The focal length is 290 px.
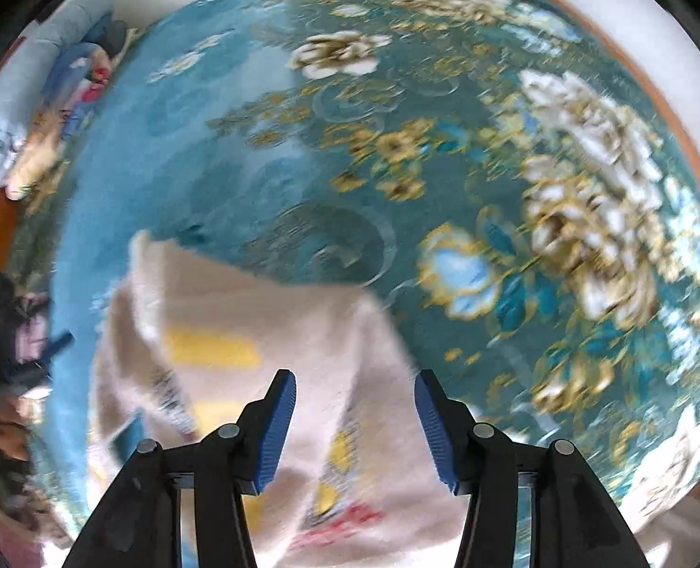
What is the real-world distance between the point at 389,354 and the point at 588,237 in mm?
250

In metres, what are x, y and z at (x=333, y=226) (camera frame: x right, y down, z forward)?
(-0.016, -0.055, 0.273)

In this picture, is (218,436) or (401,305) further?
(401,305)

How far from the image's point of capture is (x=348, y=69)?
1.044 feet

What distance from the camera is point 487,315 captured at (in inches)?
9.19

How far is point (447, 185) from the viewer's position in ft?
0.866

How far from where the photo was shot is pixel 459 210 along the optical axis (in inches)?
10.12

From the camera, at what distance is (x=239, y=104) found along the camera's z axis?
13.25 inches

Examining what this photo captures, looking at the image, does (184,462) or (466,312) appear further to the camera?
(466,312)

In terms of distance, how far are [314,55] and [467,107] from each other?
242mm

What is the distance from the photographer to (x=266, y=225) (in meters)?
0.285

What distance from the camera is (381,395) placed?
229 millimetres

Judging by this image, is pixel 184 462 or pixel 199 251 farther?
pixel 199 251

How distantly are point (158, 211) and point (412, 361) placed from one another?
366mm

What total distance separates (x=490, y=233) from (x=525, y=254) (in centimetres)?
4.1

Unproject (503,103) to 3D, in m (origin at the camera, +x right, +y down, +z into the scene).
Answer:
(0.193, -0.233, 0.275)

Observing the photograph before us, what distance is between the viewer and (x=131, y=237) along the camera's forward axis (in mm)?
324

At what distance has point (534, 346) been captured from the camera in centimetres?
22.0

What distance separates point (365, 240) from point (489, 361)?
0.514 ft

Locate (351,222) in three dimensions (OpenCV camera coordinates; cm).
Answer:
(0.1, -5.9, 27.0)

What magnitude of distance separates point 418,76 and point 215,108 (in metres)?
0.296
